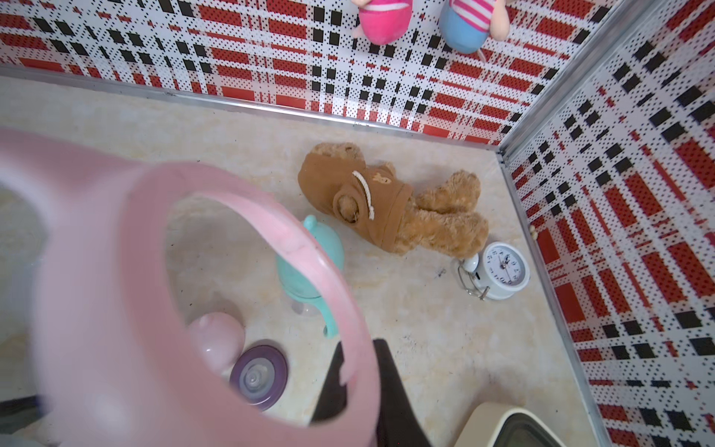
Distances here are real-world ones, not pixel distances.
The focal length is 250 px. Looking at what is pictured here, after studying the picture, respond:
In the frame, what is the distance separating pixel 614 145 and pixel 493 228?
236 mm

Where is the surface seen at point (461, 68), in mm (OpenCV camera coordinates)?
(210, -293, 520)

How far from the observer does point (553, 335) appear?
1.419 feet

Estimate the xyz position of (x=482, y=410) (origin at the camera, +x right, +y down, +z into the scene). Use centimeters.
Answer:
(16.2, 23.4, 32.9)

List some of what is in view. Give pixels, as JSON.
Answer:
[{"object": "assembled teal-capped bottle", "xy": [294, 276]}, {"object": "pink handle ring", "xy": [185, 270]}]

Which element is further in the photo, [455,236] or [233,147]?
[233,147]

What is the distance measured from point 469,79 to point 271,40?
41.0 centimetres

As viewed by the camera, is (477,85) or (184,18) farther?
(477,85)

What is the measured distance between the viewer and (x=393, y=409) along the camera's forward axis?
0.06m

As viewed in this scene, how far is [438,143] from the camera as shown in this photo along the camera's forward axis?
60.3cm

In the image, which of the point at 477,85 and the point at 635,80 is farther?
the point at 477,85

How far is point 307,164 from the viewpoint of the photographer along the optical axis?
414mm

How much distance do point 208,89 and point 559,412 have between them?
858 mm

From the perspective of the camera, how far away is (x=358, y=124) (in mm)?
603

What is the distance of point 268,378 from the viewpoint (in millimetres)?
301

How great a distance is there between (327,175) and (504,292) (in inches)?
13.24

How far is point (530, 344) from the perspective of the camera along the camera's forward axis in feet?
1.36

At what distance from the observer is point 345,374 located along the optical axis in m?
0.08
